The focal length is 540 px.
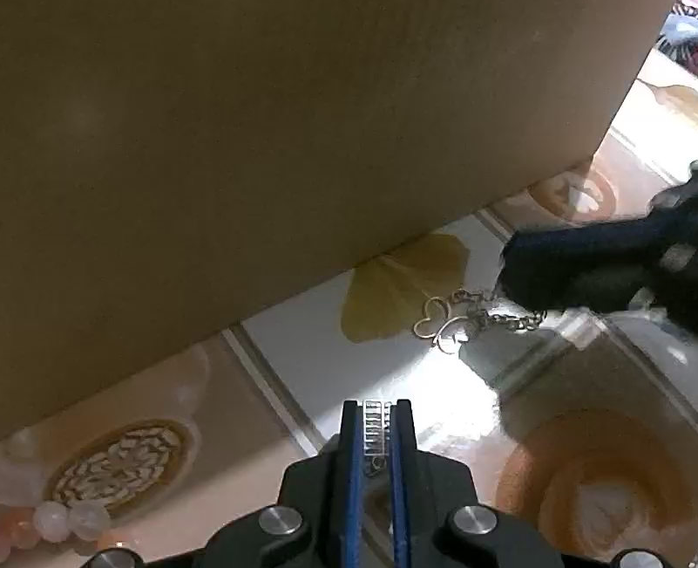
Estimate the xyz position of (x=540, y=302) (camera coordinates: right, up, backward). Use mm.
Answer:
(51, -5, -136)

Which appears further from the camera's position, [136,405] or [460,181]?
[460,181]

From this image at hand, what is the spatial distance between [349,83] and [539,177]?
4.85 inches

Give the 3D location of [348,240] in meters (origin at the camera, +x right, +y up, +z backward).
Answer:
(0.000, 0.012, -0.146)

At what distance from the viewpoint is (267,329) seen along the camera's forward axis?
0.477ft

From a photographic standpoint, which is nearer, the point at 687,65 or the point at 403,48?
the point at 403,48

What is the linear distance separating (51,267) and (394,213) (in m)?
0.093

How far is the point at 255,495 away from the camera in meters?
0.118

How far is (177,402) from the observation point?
0.129 meters

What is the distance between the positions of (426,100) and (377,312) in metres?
0.063

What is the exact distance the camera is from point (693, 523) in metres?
0.121

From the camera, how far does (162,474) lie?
0.384 feet

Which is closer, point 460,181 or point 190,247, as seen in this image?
point 190,247

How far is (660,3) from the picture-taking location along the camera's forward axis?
0.466ft

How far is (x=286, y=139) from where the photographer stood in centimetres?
10.0

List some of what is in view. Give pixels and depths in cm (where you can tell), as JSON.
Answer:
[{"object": "cardboard box", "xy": [165, 99], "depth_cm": 7.6}, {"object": "patterned cloth", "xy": [548, 448], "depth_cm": 13.2}, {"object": "bead bracelet", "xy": [43, 526]}]

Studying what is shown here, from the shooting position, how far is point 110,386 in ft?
0.421
